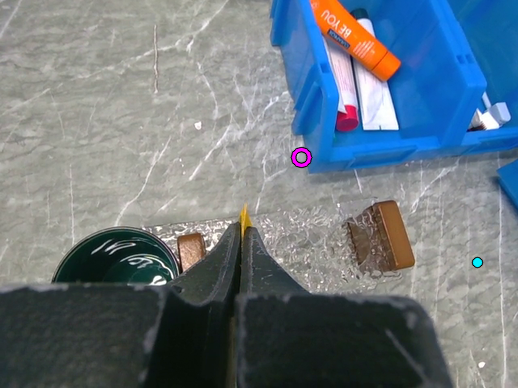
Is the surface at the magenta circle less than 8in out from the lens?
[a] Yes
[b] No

[b] No

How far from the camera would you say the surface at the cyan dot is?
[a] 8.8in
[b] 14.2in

[b] 14.2in

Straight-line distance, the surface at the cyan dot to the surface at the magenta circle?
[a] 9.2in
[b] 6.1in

[a] 9.2in

